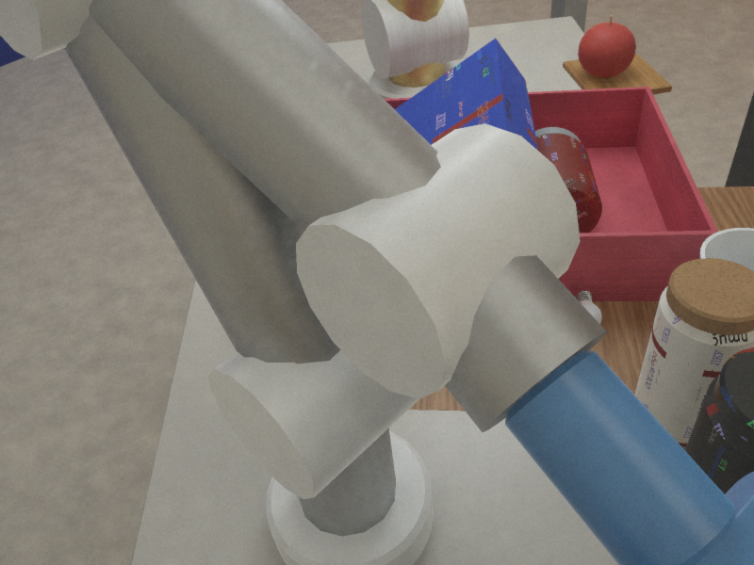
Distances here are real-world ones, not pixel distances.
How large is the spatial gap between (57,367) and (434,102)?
1.48 meters

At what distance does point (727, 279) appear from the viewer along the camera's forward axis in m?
0.42

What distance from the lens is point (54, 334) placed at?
186.9 cm

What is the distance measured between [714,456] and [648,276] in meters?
0.24

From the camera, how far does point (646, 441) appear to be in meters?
0.24

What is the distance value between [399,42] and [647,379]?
51.9 centimetres

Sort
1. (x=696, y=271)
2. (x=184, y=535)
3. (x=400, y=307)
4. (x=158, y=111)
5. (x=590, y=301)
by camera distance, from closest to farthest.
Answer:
(x=400, y=307) < (x=158, y=111) < (x=696, y=271) < (x=184, y=535) < (x=590, y=301)

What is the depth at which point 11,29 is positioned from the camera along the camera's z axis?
0.28 metres

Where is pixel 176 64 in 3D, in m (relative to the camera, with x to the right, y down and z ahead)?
(-0.077, -0.084, 0.259)

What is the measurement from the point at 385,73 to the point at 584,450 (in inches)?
27.43

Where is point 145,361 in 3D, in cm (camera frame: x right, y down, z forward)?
(-60.8, 20.7, 176.2)

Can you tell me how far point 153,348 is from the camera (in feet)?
5.88

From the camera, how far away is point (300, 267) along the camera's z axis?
0.29 m

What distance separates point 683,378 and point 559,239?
0.705 feet

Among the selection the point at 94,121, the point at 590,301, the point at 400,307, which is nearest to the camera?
the point at 400,307

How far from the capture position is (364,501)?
0.40 m

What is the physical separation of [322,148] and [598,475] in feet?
0.52

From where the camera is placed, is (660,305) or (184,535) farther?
(184,535)

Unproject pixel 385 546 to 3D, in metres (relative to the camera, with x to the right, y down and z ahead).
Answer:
(0.006, 0.163, 0.414)

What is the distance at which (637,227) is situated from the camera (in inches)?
26.34

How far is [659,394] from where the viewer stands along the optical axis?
18.20 inches

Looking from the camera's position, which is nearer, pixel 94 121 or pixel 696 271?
pixel 696 271

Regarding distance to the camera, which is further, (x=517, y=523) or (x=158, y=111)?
(x=517, y=523)
